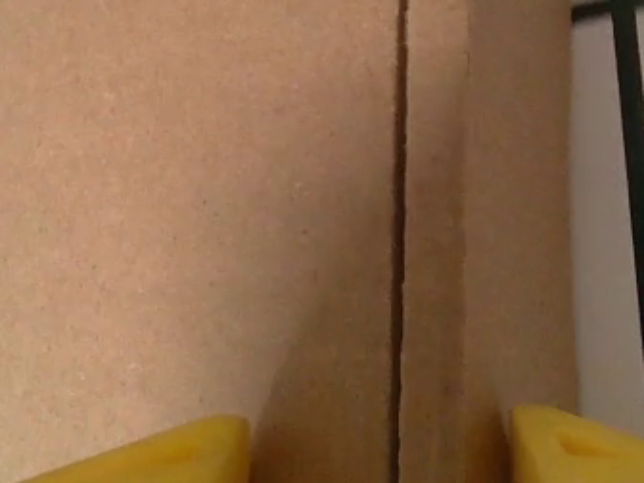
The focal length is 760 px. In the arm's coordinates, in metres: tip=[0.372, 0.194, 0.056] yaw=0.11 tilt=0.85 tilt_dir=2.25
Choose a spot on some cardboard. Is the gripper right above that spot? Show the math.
Cardboard: pixel (106, 73)
Spot straight below the gripper: (376, 452)
Error right in the image ≈ -0.046 m
Error up in the image ≈ 0.057 m
Image right, in the arm's axes = (cos(yaw), sin(yaw)) = (cos(0.11), sin(0.11)) = (0.994, 0.110)
Image up, in the arm's axes = (-sin(yaw), cos(yaw)) = (-0.110, 0.994)
Move = error right × image right + error up × image up = -0.046 × (0.994, 0.110) + 0.057 × (-0.110, 0.994) = (-0.052, 0.052) m
Target = tip + move = (0.372, 0.194) + (-0.052, 0.052) = (0.320, 0.246) m
Distance to move = √((-0.052)² + 0.052²) = 0.074 m
Lined up (within 0.02 m)? 0.074 ≥ 0.02, so no
